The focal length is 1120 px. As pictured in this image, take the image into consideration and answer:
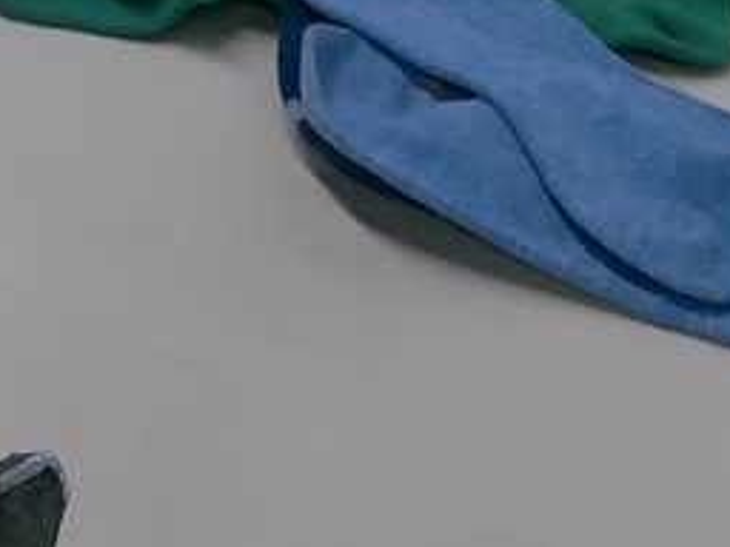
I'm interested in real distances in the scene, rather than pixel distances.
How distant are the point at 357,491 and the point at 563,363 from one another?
0.062 m

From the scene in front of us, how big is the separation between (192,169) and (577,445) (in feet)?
0.389

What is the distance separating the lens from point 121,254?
0.251 m

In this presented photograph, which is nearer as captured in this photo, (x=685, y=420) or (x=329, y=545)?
(x=329, y=545)

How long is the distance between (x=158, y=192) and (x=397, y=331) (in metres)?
0.070

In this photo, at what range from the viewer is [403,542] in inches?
7.92

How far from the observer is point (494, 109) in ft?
0.936

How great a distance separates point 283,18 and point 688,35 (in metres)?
0.133

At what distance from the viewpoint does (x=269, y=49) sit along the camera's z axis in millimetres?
329

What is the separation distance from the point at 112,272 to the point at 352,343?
55 millimetres

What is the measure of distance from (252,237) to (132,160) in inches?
1.58

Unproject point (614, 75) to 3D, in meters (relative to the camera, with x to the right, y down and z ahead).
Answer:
(0.071, -0.056, 0.328)

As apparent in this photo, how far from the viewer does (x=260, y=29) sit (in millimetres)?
337

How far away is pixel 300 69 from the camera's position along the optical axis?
28.5 cm

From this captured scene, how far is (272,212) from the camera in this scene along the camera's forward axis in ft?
0.891

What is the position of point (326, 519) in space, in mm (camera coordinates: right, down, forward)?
(-7, 46, 202)

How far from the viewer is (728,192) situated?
11.03 inches

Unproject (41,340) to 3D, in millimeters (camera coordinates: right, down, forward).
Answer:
(-66, 14, 226)

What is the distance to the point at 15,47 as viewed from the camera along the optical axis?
0.311 meters
